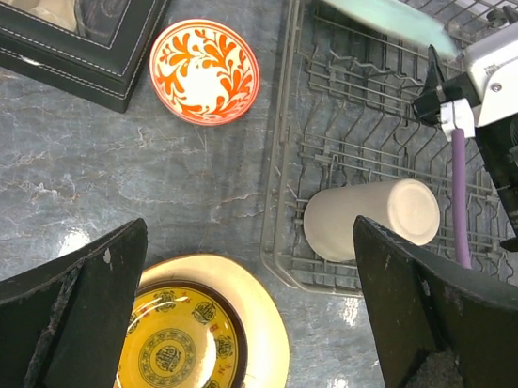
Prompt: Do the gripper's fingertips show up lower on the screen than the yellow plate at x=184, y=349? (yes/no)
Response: no

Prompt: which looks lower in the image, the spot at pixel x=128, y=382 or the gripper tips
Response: the spot at pixel x=128, y=382

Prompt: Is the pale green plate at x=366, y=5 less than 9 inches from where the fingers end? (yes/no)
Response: no

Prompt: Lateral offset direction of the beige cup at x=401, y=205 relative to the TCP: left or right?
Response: right

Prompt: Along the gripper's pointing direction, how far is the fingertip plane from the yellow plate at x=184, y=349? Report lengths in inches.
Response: 0.9 inches

